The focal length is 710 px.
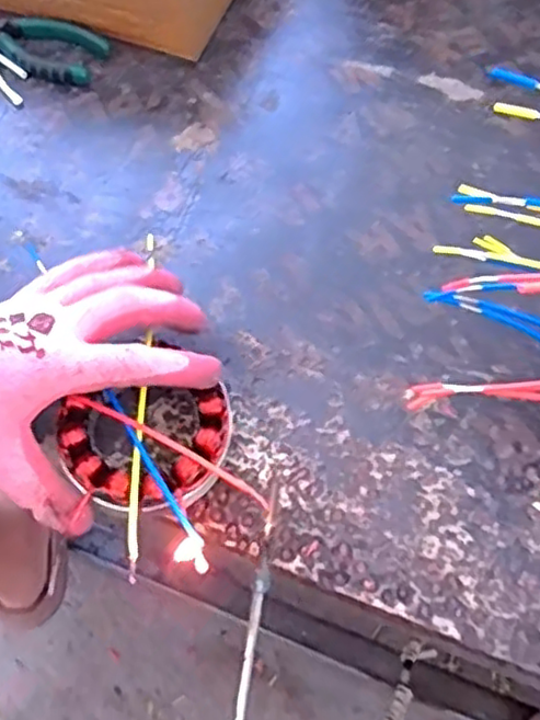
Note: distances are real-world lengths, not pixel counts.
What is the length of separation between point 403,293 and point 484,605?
6.73 inches

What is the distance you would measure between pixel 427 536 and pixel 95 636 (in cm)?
61.9

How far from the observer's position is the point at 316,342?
41.7cm

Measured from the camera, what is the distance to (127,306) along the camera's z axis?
0.35m

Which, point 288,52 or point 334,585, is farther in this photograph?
point 288,52

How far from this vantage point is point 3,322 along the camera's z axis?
325 mm

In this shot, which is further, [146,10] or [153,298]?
[146,10]

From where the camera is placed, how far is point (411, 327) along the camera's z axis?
0.42 metres

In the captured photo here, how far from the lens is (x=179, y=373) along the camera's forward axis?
345mm

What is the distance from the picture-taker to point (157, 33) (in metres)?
0.50

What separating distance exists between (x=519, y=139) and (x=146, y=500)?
1.165 ft

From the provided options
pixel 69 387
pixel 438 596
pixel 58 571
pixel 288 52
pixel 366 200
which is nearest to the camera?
pixel 69 387

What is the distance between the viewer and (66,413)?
36.2cm

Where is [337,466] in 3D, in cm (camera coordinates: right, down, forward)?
(3.5, 5.4, 38.5)

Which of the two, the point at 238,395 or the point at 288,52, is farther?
the point at 288,52

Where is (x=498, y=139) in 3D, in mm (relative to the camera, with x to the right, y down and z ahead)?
(161, -155, 494)

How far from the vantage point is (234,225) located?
1.479ft

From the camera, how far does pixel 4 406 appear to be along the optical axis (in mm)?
313

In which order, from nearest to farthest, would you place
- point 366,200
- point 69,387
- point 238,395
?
point 69,387, point 238,395, point 366,200

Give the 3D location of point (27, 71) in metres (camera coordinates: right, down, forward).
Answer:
(-0.178, -0.211, 0.488)

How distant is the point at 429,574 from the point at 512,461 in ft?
0.25

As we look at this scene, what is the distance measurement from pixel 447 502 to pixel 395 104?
0.28 meters

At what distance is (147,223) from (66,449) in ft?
0.53
